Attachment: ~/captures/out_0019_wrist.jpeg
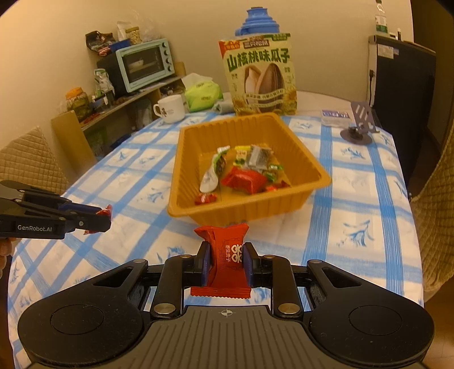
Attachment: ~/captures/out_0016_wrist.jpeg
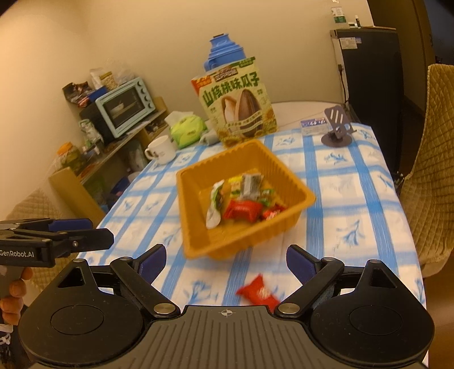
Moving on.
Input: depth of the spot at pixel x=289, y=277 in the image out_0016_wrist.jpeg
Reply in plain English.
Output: I'd estimate 28.7 cm.
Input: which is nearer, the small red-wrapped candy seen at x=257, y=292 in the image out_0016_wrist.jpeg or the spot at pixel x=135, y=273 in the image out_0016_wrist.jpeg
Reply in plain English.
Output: Looks like the spot at pixel x=135, y=273 in the image out_0016_wrist.jpeg.
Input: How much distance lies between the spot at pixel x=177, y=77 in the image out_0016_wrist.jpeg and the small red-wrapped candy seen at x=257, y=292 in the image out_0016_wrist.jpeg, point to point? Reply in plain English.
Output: I'd say 145.3 cm.
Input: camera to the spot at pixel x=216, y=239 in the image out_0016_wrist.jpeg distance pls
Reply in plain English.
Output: That's 39.4 cm.
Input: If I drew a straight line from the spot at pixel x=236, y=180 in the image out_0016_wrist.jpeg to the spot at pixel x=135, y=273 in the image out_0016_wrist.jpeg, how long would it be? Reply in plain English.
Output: About 40.7 cm, straight-line.
